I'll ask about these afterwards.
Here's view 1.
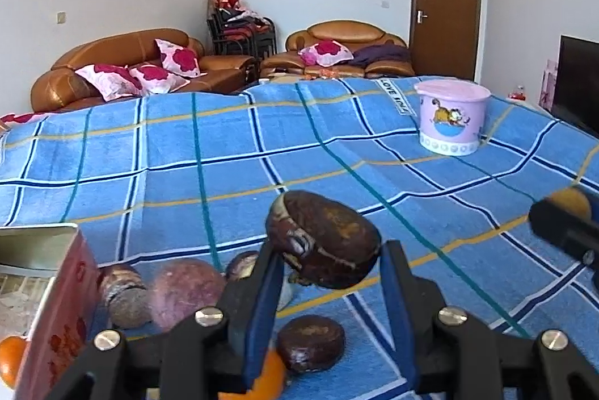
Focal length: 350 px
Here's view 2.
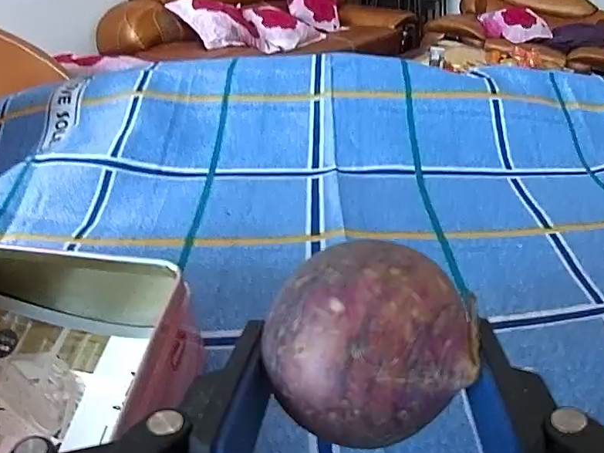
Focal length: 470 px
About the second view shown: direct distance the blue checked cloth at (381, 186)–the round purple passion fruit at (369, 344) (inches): 9.8
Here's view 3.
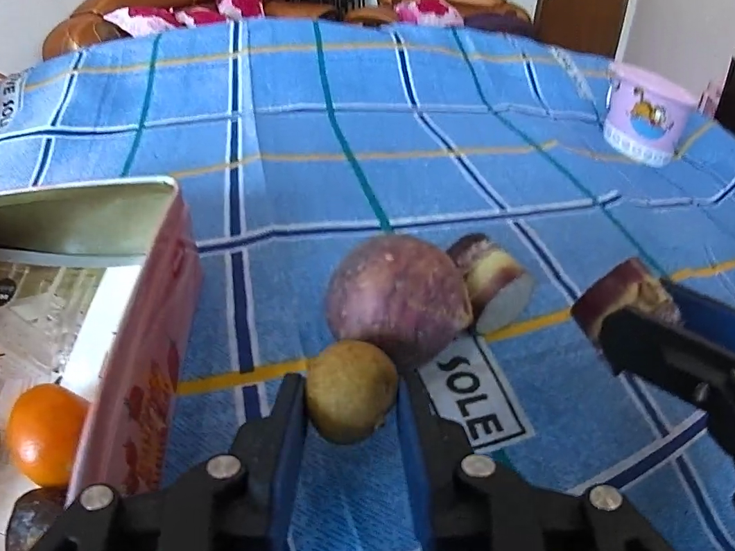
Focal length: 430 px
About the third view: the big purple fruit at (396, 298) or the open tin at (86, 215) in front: big purple fruit
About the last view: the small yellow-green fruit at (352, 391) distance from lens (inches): 4.1
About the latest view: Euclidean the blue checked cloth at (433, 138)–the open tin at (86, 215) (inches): 9.7
